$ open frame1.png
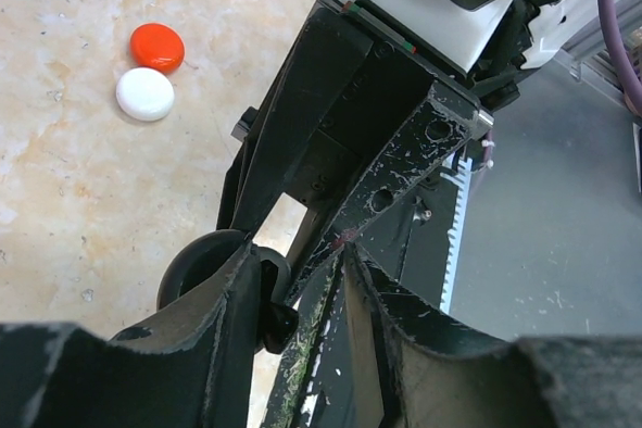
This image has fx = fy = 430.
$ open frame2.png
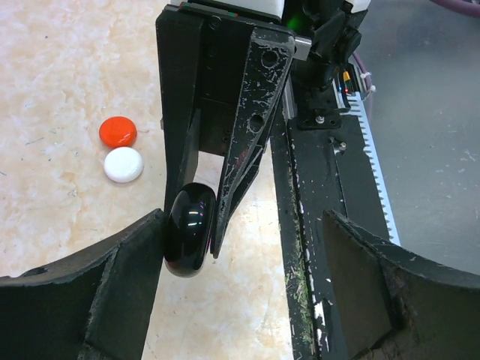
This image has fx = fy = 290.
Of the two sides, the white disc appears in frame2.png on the left.
